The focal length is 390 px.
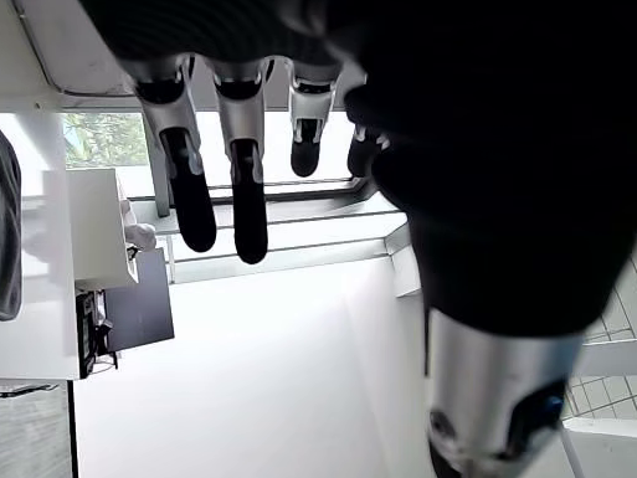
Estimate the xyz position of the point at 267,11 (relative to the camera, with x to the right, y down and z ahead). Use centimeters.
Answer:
(-0.9, -4.0, 7.0)

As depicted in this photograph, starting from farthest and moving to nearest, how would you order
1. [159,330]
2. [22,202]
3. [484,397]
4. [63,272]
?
1. [159,330]
2. [63,272]
3. [22,202]
4. [484,397]

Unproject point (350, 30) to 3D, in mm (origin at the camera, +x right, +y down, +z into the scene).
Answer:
(5, -33, 62)

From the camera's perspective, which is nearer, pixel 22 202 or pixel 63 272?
pixel 22 202

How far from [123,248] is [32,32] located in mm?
463

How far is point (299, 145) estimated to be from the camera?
15.7 cm

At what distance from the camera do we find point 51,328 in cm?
61.1

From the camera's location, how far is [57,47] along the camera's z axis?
736 millimetres

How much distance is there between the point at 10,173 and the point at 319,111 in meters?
0.543

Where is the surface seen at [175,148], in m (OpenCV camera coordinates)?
(-0.048, -0.030, 0.129)

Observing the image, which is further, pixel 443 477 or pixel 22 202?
pixel 22 202

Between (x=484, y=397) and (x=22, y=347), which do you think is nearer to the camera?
(x=484, y=397)

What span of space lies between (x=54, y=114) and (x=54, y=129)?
0.043 m

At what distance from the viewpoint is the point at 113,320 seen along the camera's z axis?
1.255 metres

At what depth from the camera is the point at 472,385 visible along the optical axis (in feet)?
0.236

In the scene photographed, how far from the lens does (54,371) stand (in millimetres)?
587

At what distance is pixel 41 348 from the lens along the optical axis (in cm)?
55.1

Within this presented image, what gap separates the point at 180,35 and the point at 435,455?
0.341ft

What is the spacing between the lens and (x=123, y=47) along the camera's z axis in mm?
82

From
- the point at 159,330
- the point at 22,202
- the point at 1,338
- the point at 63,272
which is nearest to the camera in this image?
the point at 1,338

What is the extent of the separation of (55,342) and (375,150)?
27.08 inches

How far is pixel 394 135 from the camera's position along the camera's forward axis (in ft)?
0.216
